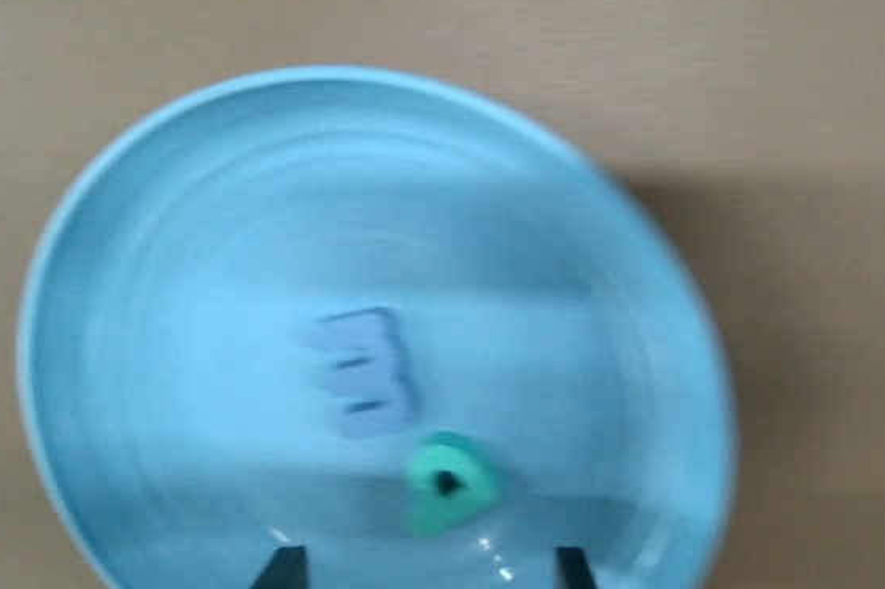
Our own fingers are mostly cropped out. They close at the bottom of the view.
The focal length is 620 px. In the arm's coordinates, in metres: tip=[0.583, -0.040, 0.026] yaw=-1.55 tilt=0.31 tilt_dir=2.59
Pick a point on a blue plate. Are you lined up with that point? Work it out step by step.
Blue plate: pixel (146, 272)
Where the gripper would land: (446, 525)
Offset right in the picture ≈ -0.083 m
Offset up in the picture ≈ 0.076 m
Picture right, in the arm's axes = (cos(yaw), sin(yaw)) = (cos(-1.55), sin(-1.55)) = (0.021, -1.000)
Picture up, in the arm's axes = (-sin(yaw), cos(yaw)) = (1.000, 0.021)
Move = offset right × picture right + offset up × picture up = -0.083 × (0.021, -1.000) + 0.076 × (1.000, 0.021) = (0.074, 0.085) m
Goal = tip + move = (0.583, -0.040) + (0.074, 0.085) = (0.657, 0.045) m
Distance to move = √(0.074² + 0.085²) = 0.113 m
Lined up (within 0.02 m)? 0.113 ≥ 0.02, so no
